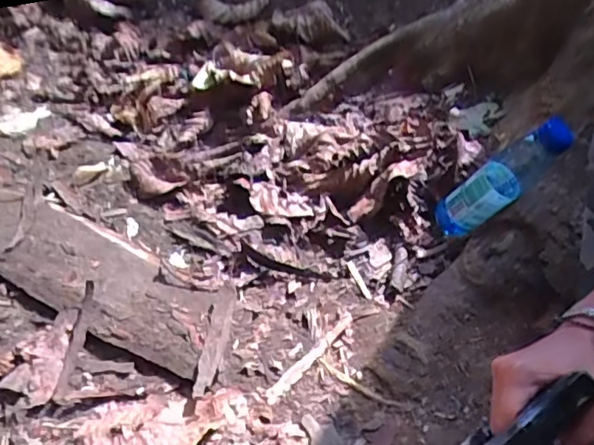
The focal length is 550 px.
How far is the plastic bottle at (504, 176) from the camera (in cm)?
75.2
